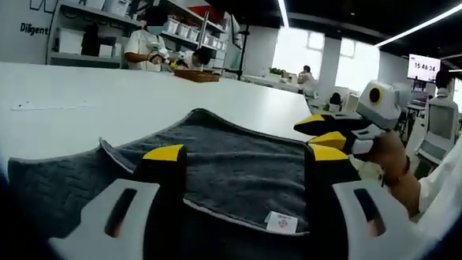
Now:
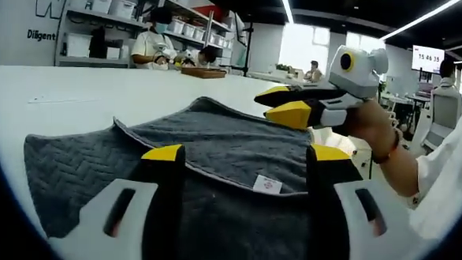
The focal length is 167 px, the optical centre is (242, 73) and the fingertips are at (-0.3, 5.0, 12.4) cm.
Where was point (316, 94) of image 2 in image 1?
[347, 124]
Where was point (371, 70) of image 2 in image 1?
[395, 104]
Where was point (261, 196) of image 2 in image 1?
[275, 236]
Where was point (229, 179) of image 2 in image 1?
[236, 218]
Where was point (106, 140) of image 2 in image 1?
[93, 165]
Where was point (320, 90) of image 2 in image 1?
[349, 120]
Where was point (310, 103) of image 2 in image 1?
[344, 134]
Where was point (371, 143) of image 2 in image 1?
[385, 168]
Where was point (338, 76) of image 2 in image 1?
[367, 108]
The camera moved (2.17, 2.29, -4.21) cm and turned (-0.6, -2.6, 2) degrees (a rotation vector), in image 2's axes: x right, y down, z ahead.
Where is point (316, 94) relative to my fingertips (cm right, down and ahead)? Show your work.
Match in image 1: (347, 124)
Lens distortion: too large to triangulate
Estimated depth ≈ 21.5 cm
Right of the camera ≈ 10.2 cm
Down from the camera ≈ 2.9 cm
From the fingertips = (right, down, depth) - fingertips = (10.2, 2.9, 21.5) - (-0.3, 5.0, 12.4) = (10.5, -2.1, 9.1) cm
Between the fingers? no
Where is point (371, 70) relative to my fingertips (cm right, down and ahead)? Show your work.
Match in image 1: (395, 104)
Lens distortion: too large to triangulate
Estimated depth ≈ 17.6 cm
Right of the camera ≈ 17.4 cm
Down from the camera ≈ -0.3 cm
From the fingertips = (right, down, depth) - fingertips = (17.4, -0.3, 17.6) - (-0.3, 5.0, 12.4) = (17.7, -5.3, 5.2) cm
Between the fingers? no
